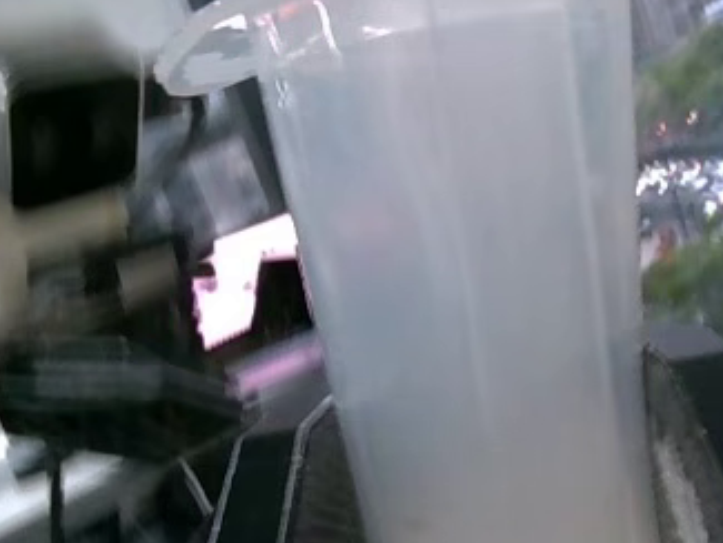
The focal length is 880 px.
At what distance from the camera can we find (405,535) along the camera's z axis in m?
0.09

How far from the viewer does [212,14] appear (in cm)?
8.3

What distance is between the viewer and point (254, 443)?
0.08 m

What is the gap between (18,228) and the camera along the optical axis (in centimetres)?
25.6

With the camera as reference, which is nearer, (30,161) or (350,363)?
(350,363)

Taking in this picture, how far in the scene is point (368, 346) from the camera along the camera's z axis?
82 mm

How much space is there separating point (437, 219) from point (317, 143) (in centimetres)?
1.3

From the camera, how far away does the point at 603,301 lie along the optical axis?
0.259 ft

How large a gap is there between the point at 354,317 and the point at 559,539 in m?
0.03

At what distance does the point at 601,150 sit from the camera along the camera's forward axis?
0.256 feet

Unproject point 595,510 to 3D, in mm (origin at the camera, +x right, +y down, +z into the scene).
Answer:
(23, 23, 83)

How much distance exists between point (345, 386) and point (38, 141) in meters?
0.18

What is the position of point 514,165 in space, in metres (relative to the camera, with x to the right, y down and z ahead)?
(0.013, -0.009, 0.076)

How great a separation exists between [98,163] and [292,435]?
19.2 centimetres

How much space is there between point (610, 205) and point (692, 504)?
0.03 m

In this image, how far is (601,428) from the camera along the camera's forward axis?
8.1cm

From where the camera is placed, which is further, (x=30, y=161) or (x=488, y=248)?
(x=30, y=161)

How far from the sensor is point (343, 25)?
0.251 feet

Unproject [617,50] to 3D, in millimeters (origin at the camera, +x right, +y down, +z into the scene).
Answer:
(23, -20, 79)
